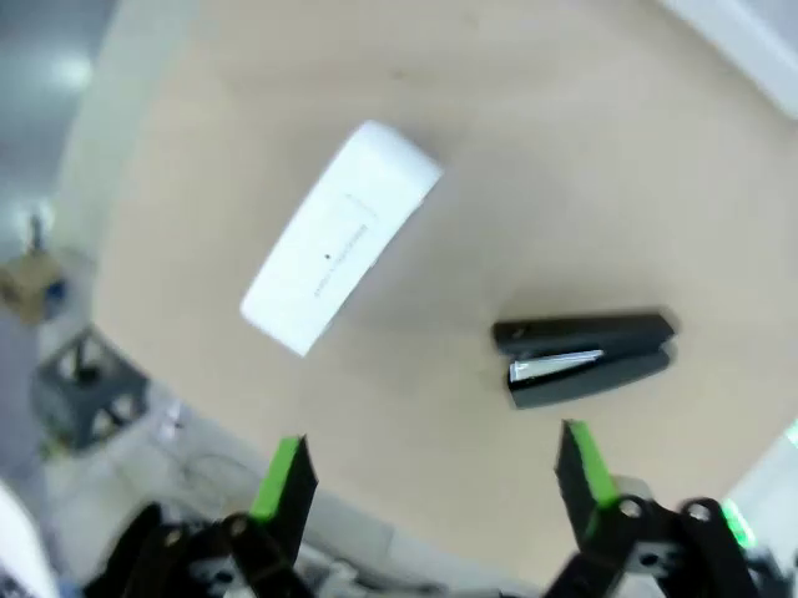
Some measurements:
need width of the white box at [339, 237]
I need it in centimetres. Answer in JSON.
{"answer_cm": 4.9}
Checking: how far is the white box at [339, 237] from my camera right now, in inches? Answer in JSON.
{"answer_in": 8.9}
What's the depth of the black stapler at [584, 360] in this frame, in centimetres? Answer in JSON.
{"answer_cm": 27.6}
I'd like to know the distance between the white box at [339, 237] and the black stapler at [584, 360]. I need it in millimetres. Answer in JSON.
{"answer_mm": 172}
